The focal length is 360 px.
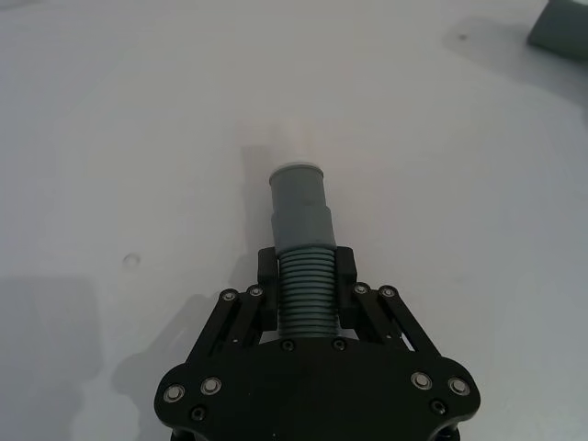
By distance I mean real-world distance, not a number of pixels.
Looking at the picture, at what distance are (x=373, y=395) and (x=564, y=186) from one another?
0.191 meters

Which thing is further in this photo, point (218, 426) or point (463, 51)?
point (463, 51)

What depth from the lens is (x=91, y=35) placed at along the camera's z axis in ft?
0.828

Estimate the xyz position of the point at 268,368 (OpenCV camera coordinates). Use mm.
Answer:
(-7, 44, 109)

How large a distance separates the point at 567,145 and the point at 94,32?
12.98 inches

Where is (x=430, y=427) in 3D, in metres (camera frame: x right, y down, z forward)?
(0.036, 0.053, 0.093)

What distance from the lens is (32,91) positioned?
0.229 metres

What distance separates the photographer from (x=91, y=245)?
185 millimetres

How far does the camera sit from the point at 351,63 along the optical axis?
0.239 meters

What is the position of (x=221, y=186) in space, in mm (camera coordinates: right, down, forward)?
(-40, -20, 202)

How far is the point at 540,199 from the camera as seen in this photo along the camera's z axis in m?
0.206

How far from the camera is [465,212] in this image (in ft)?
0.641

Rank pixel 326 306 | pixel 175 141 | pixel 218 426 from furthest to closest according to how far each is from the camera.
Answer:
pixel 175 141, pixel 326 306, pixel 218 426

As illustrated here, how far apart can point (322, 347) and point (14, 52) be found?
0.282 m

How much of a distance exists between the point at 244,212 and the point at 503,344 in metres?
0.142

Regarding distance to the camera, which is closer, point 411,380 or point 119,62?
point 411,380

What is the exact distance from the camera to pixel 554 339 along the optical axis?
0.567ft

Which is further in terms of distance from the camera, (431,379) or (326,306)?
(326,306)

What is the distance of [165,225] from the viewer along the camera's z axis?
7.51 inches

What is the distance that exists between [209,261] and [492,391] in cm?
14.4

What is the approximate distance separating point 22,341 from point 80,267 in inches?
1.55

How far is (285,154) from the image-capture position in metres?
0.210

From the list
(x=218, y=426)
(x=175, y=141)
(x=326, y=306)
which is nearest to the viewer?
(x=218, y=426)
